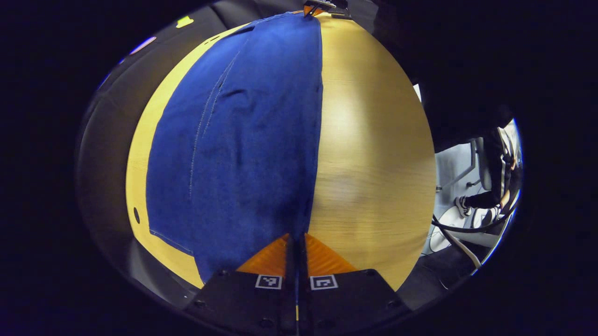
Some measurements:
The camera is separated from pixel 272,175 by 6 inches.
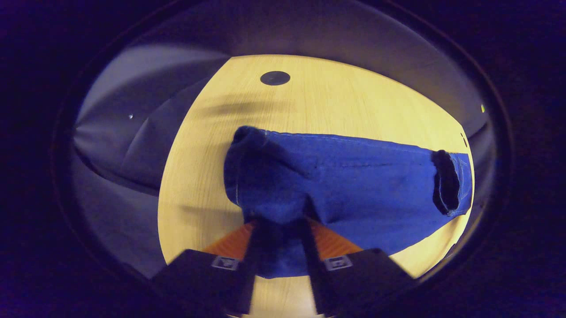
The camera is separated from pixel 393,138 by 6 inches.
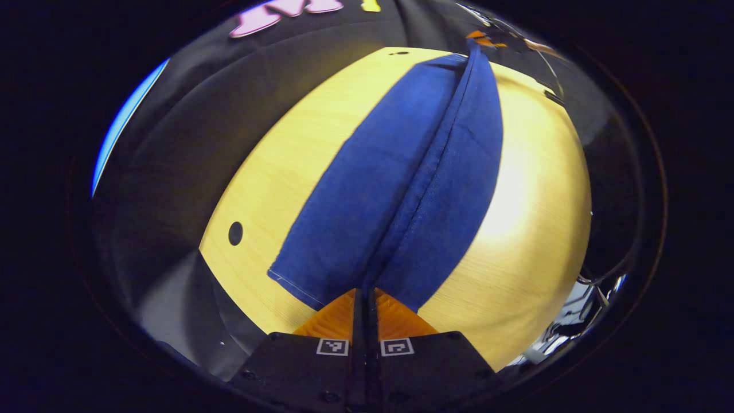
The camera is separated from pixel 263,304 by 9 inches.
